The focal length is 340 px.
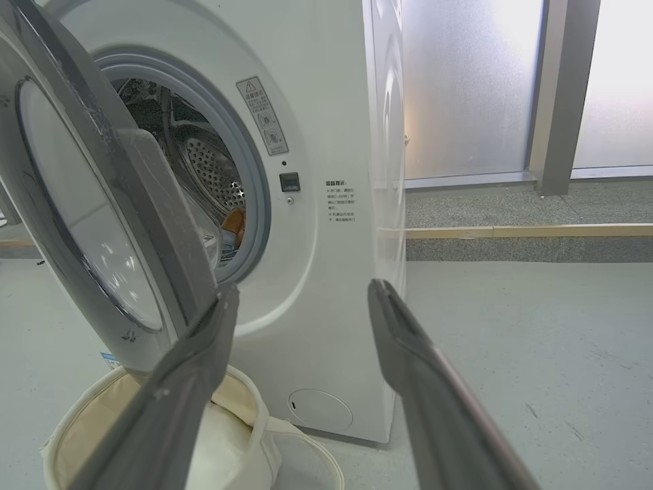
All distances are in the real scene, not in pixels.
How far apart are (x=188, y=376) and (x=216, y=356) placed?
0.039 ft

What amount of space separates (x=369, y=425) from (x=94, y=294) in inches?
19.14

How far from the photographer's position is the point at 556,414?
59.7 centimetres

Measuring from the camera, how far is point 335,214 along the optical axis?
379mm

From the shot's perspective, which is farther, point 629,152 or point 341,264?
point 629,152

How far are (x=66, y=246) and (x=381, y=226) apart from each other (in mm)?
484

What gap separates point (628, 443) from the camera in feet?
1.764

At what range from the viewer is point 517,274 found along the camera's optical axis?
3.171 ft

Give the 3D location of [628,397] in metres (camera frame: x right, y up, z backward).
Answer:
(0.543, -0.274, -0.610)

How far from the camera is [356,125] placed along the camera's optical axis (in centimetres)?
33.1

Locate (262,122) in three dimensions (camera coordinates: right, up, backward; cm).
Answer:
(-7.2, 13.7, -36.7)

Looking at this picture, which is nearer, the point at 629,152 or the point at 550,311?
the point at 550,311

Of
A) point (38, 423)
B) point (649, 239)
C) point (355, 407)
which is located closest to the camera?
point (355, 407)

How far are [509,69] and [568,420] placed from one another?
39.75 inches

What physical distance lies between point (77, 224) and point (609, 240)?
4.087ft

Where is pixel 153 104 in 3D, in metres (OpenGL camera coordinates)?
(-0.373, 0.303, -0.688)

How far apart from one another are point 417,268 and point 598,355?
18.83 inches

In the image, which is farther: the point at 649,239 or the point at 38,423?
the point at 649,239

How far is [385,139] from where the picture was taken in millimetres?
424

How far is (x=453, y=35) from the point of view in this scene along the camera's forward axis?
3.485 ft

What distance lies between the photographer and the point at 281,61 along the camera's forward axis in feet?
1.050

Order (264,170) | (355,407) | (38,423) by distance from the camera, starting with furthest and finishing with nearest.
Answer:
(38,423), (355,407), (264,170)

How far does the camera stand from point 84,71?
0.613 feet
